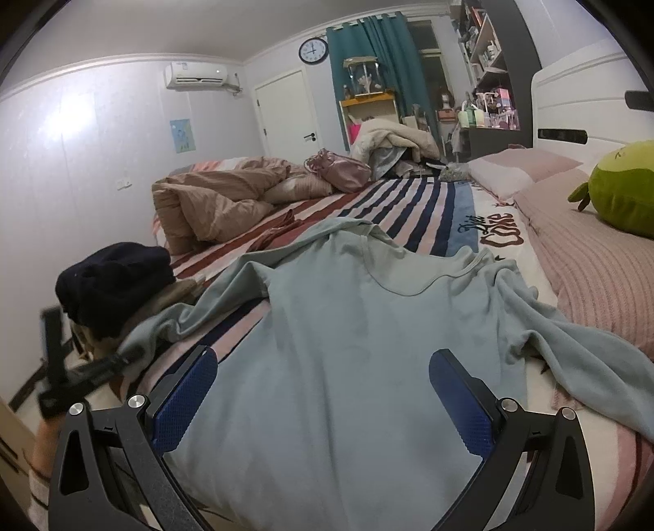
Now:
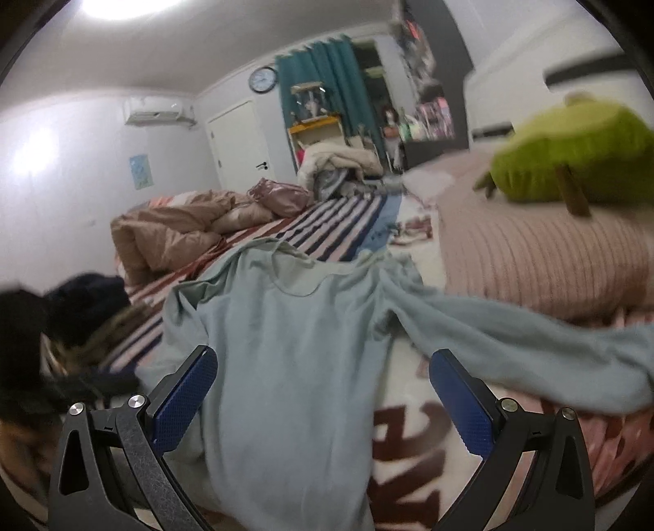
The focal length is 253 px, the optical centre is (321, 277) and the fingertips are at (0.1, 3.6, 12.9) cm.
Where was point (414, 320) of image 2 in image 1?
[550, 347]
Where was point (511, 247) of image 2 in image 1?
[630, 282]
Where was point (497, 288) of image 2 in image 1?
[621, 326]
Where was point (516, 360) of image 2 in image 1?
[631, 398]
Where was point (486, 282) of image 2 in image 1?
[613, 318]
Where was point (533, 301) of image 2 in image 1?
[642, 342]
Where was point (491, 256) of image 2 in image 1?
[615, 289]
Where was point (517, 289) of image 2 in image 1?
[634, 329]
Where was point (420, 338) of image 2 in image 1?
[560, 369]
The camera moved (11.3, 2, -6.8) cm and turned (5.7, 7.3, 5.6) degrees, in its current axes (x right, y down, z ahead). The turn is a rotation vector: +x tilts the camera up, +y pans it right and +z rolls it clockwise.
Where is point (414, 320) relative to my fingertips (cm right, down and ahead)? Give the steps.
Same point in image 1: (550, 347)
Lens distortion: too large to triangulate
Depth ≈ 24.6 cm
Right of the camera ≈ 9.6 cm
Down from the camera ≈ 4.5 cm
From the fingertips = (right, down, depth) − fingertips = (9.6, 4.5, 24.6) − (0.1, 3.6, 12.9) = (9.5, 0.9, 11.7) cm
Is that point where the fingertips would close? no
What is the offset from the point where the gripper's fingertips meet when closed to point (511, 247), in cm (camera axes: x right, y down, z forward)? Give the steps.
Same point in image 1: (630, 282)
Lens distortion: too large to triangulate
Depth ≈ 21.8 cm
Right of the camera ≈ 21.0 cm
Down from the camera ≈ -3.3 cm
From the fingertips = (right, down, depth) − fingertips = (21.0, -3.3, 21.8) − (0.1, 3.6, 12.9) = (20.9, -6.9, 8.9) cm
Is that point where the fingertips would close? no
